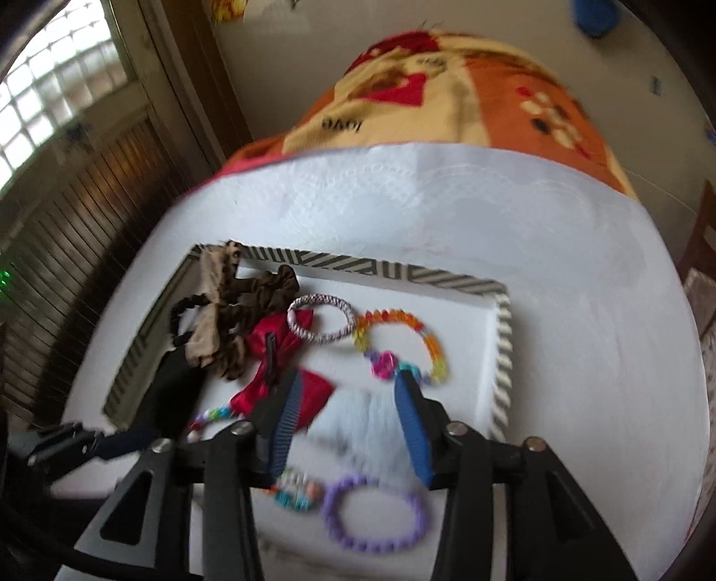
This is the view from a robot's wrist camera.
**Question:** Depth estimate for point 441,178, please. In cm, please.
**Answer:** 24.5cm

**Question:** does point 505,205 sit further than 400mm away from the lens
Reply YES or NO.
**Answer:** NO

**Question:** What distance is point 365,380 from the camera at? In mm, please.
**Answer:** 203mm

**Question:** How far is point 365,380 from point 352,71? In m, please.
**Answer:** 0.511m

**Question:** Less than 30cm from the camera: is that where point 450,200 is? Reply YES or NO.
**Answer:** YES

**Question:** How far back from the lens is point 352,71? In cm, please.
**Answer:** 36.5cm

